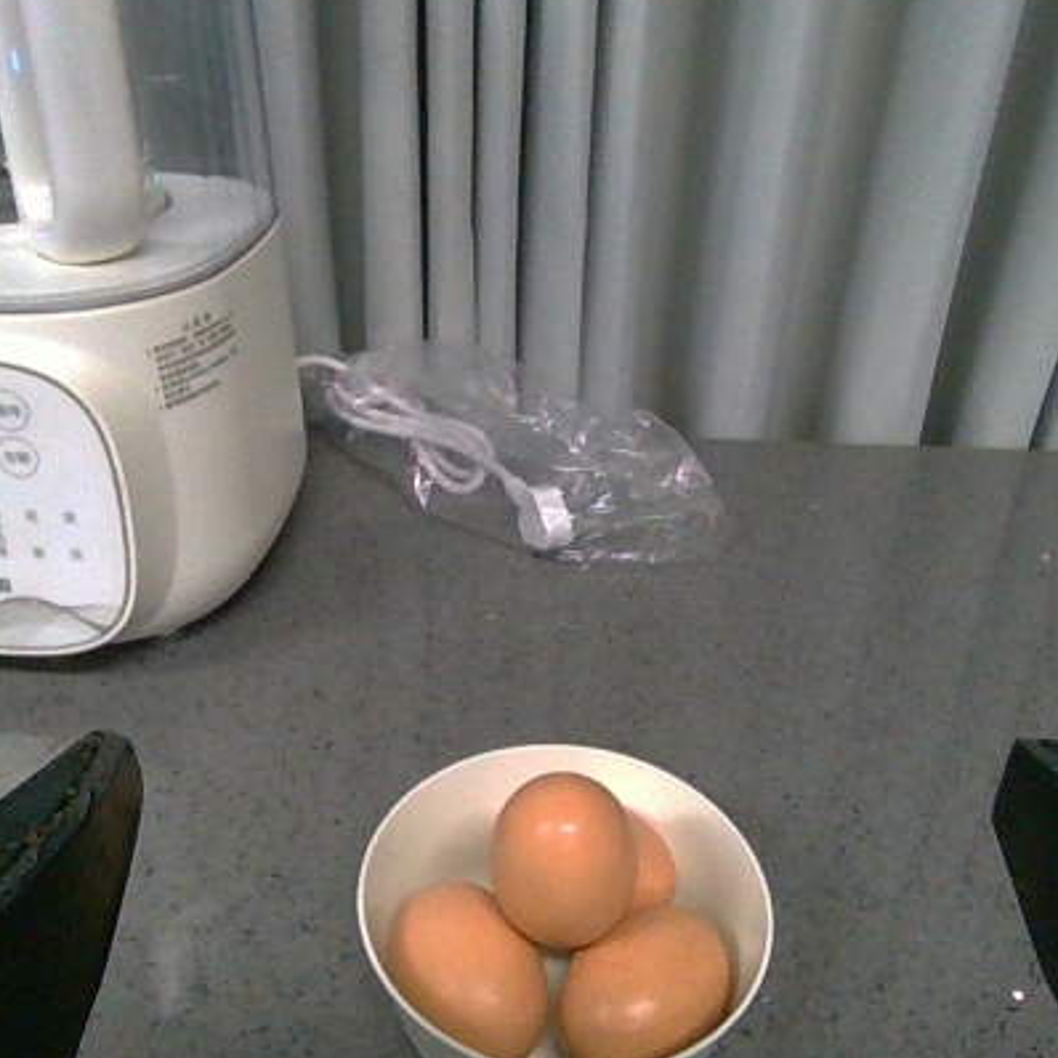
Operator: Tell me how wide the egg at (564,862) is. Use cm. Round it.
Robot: 4 centimeters
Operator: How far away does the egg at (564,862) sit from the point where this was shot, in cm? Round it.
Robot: 28 centimeters
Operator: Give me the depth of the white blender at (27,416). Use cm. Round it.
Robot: 38 centimeters
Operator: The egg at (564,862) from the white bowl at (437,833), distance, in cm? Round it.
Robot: 7 centimeters
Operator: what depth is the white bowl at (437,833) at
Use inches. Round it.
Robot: 13 inches
